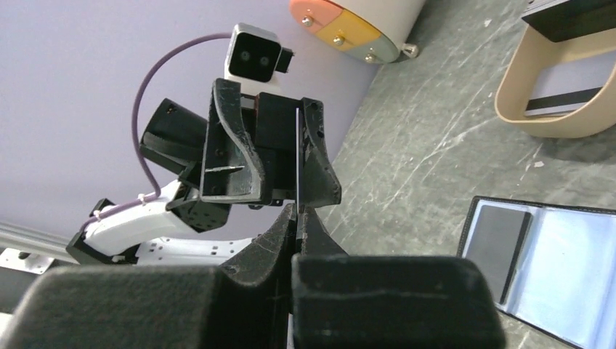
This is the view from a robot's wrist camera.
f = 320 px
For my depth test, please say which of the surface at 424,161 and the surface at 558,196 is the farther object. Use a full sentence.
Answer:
When the surface at 424,161 and the surface at 558,196 are compared by camera distance, the farther is the surface at 424,161.
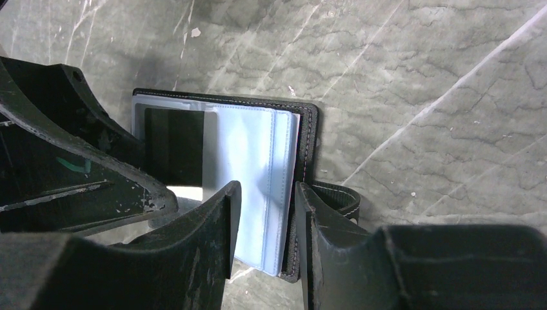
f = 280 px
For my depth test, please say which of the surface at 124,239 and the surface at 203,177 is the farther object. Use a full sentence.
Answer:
When the surface at 124,239 and the surface at 203,177 are compared by camera distance, the farther is the surface at 124,239.
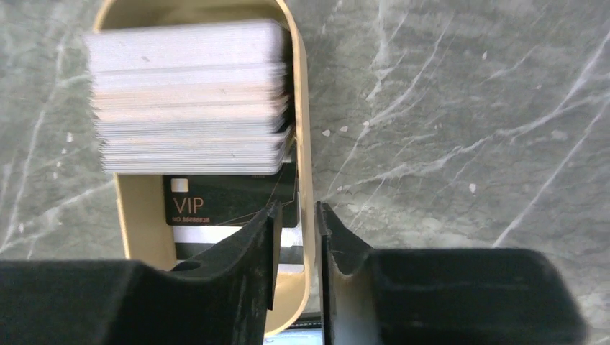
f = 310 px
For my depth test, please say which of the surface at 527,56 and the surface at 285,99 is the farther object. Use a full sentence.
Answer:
When the surface at 527,56 and the surface at 285,99 are compared by camera distance, the farther is the surface at 527,56.
